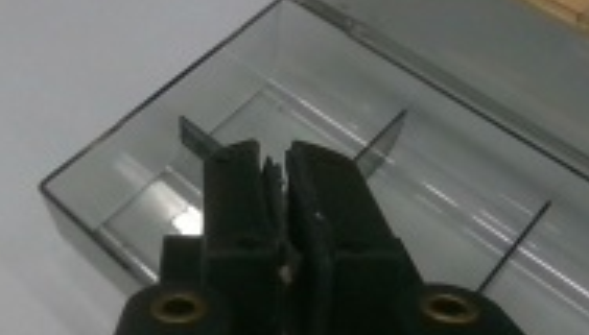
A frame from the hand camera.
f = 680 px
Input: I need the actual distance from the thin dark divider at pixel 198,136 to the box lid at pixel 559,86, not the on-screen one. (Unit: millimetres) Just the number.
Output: 162
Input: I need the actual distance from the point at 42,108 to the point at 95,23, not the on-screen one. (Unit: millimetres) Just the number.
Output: 54
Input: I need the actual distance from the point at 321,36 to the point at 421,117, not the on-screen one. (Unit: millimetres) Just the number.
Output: 49
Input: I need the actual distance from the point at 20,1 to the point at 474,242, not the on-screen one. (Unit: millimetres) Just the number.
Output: 232
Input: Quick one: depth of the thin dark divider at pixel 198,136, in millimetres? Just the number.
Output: 252
